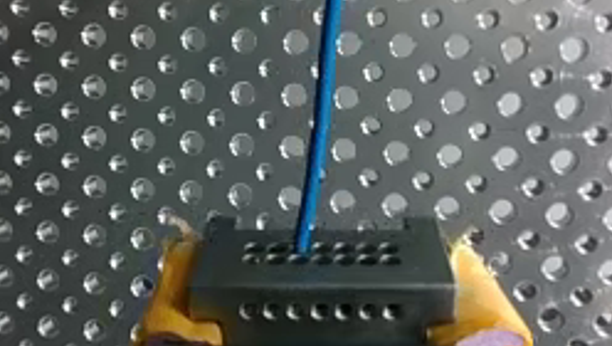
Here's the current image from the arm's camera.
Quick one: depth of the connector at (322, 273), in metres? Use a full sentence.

In this image, the depth of the connector at (322, 273) is roughly 0.126 m.

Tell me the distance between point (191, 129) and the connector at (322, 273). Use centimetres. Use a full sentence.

Taking depth into account, point (191, 129) and the connector at (322, 273) are 17.5 cm apart.

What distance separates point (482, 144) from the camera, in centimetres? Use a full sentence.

The estimated depth of point (482, 144) from the camera is 27.5 cm.

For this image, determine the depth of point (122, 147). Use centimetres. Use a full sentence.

Point (122, 147) is at a depth of 29.6 cm.

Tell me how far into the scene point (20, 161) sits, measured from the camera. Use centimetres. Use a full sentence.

In camera coordinates, point (20, 161) has a depth of 30.4 cm.

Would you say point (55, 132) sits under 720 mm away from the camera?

yes

